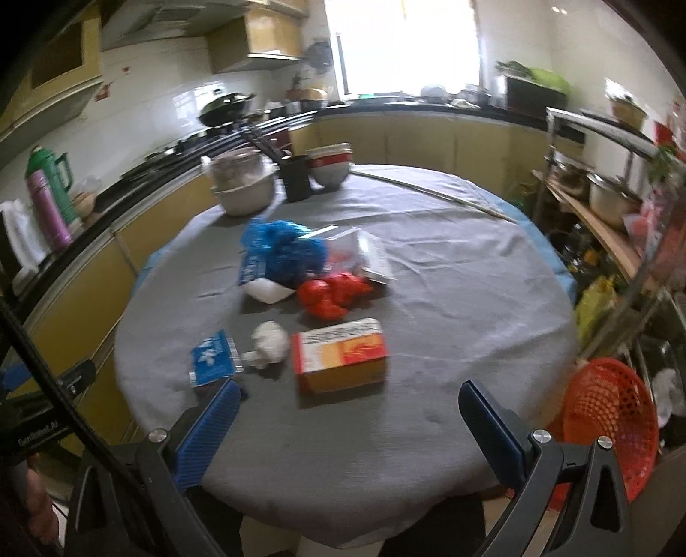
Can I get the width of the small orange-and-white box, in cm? approximately 8.3 centimeters
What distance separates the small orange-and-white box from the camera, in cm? approximately 22.7 centimeters
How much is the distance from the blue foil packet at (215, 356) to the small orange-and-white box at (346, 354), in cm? approximately 14.0 centimeters
